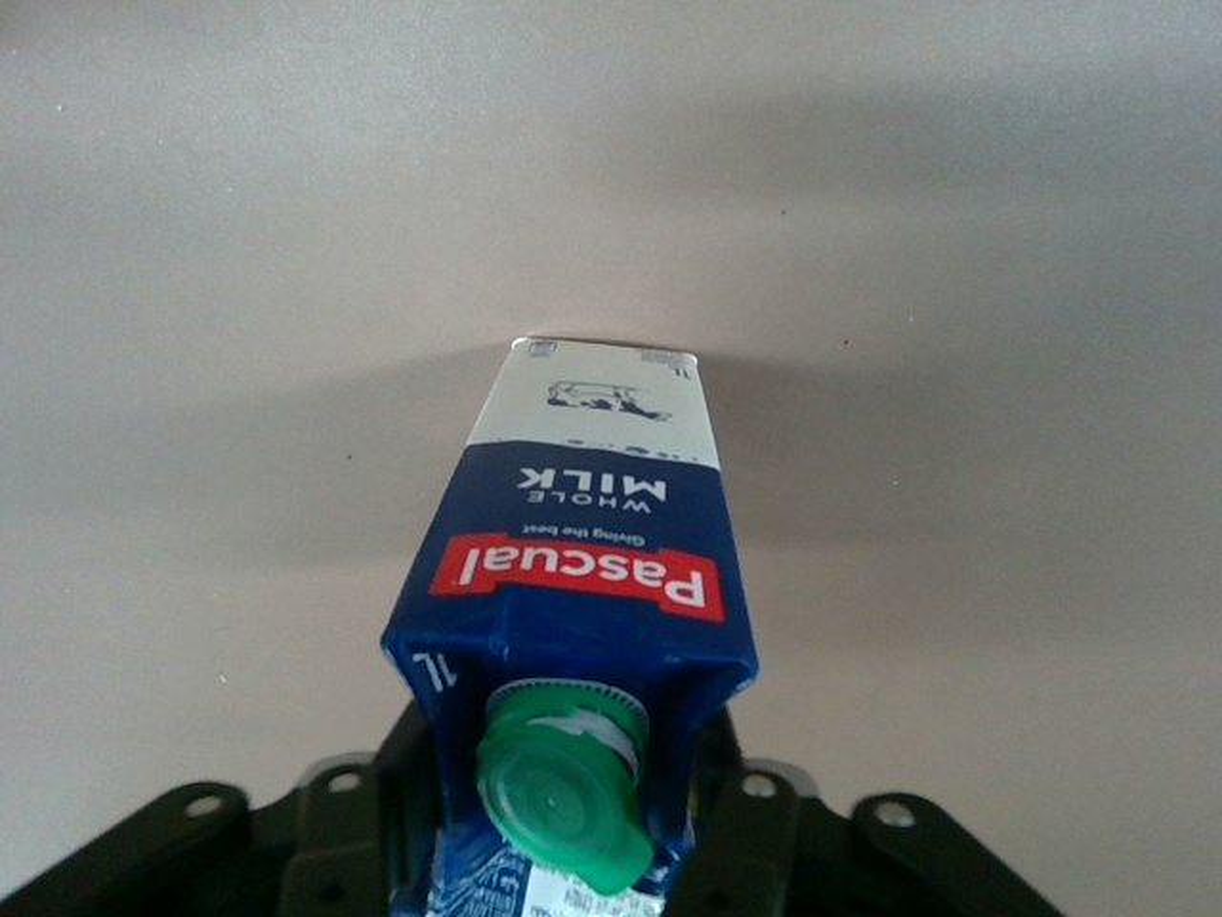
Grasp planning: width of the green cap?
The physical width of the green cap comes out to 28mm.
